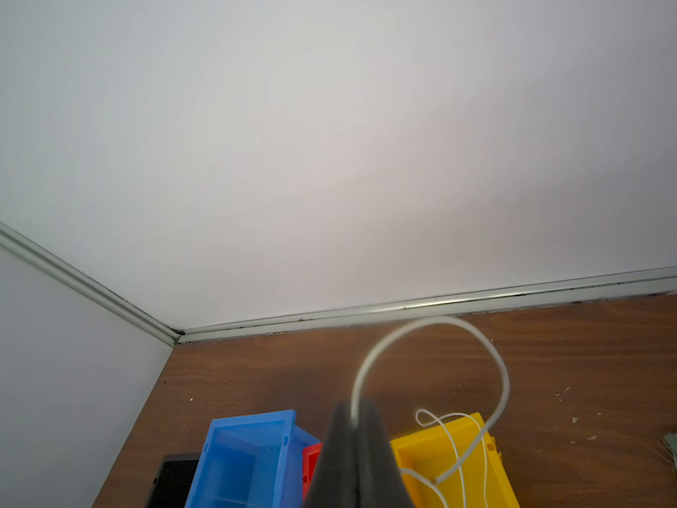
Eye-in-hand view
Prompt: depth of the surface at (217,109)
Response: 13.2 in

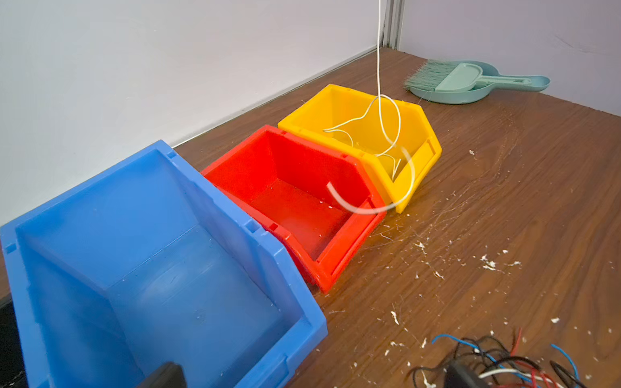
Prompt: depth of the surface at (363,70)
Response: 25.4 in

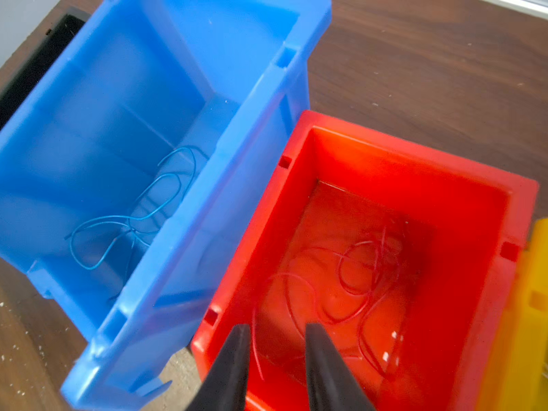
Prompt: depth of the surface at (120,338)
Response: 3.6 in

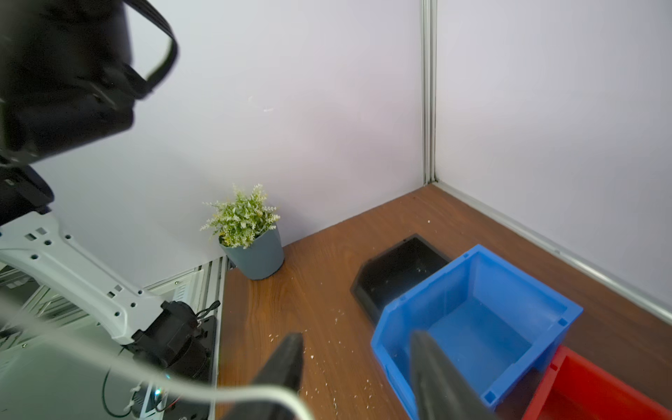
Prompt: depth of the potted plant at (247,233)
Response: 21.6 in

